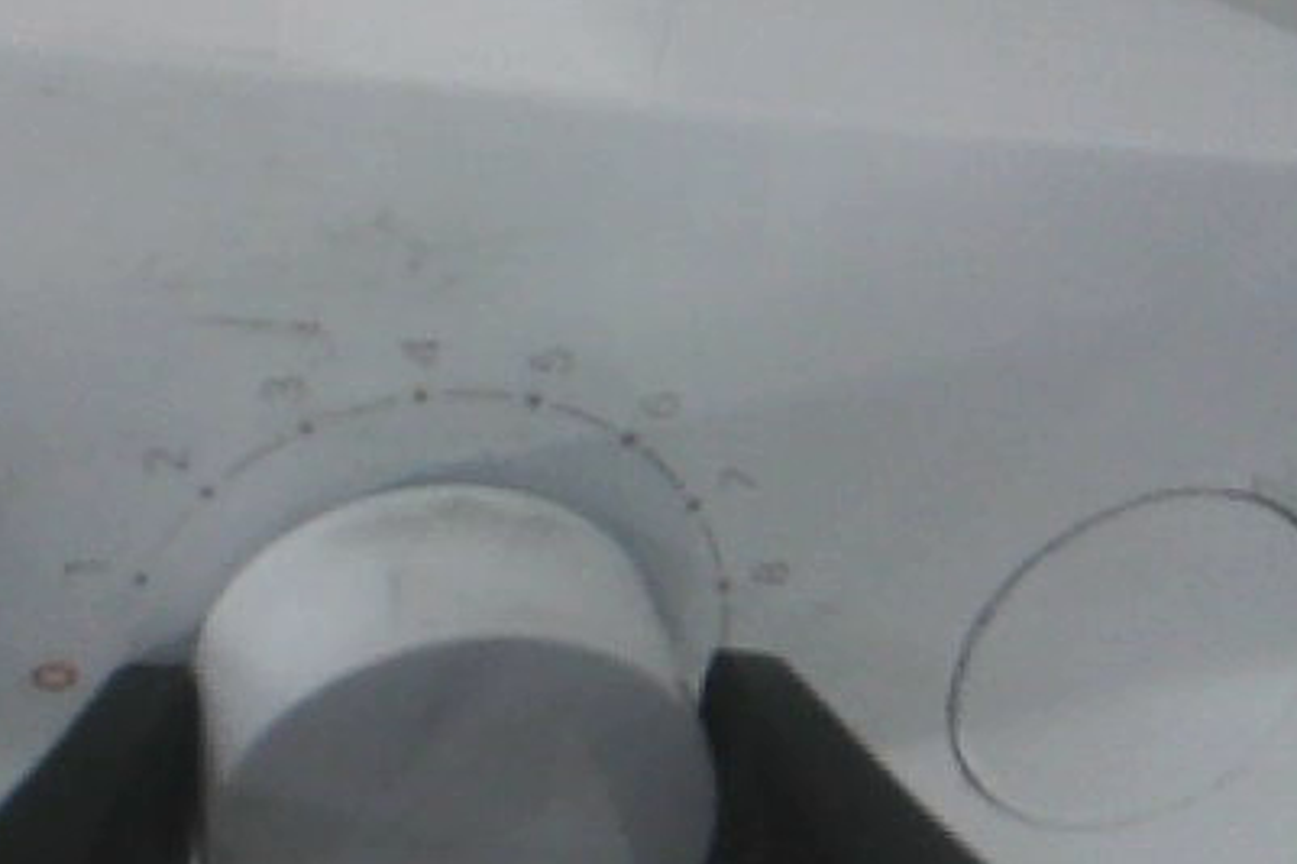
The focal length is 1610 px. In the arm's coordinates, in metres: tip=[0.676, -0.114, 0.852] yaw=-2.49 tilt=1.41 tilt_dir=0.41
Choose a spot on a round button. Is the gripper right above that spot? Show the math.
Round button: at (1140, 658)
Where the gripper would land: (989, 755)
Error right in the image ≈ -0.001 m
Error up in the image ≈ 0.007 m
Image right, in the arm's axes = (cos(yaw), sin(yaw)) = (cos(-2.49), sin(-2.49)) = (-0.795, -0.606)
Image up, in the arm's axes = (-sin(yaw), cos(yaw)) = (0.606, -0.795)
Move = error right × image right + error up × image up = -0.001 × (-0.795, -0.606) + 0.007 × (0.606, -0.795) = (0.005, -0.005) m
Goal = tip + move = (0.676, -0.114) + (0.005, -0.005) = (0.681, -0.119) m
Length of the move = √(0.005² + (-0.005)²) = 0.007 m
Lined up (within 0.02 m)? 0.007 < 0.02, so yes
